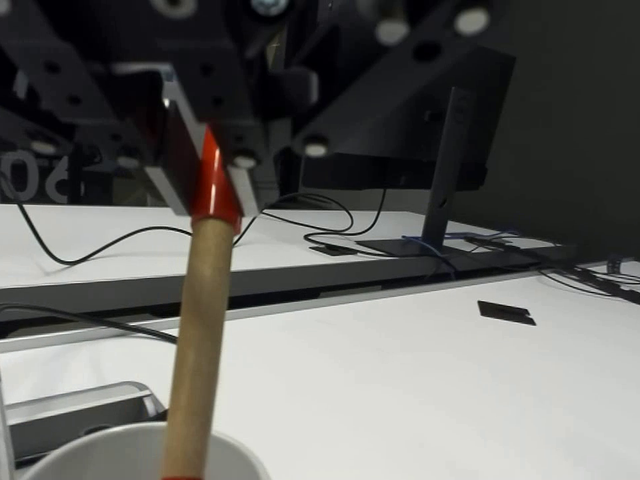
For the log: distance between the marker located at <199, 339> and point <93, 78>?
Around 0.085 meters.
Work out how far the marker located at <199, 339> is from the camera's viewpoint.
Maybe 0.149 meters.
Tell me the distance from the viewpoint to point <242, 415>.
Roughly 0.387 meters from the viewpoint.
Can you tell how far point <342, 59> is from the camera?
Its depth is about 0.104 meters.
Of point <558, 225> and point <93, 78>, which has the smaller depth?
The nearer one is point <93, 78>.
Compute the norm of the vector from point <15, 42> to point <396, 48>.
Roughly 0.064 meters in a straight line.
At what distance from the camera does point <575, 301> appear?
Close to 0.856 meters.
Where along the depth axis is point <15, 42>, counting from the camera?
Somewhere near 0.079 meters.
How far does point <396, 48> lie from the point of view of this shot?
About 0.089 meters from the camera.
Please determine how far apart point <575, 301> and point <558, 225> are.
Looks like 0.802 meters.
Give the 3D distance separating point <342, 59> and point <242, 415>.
Close to 0.341 meters.
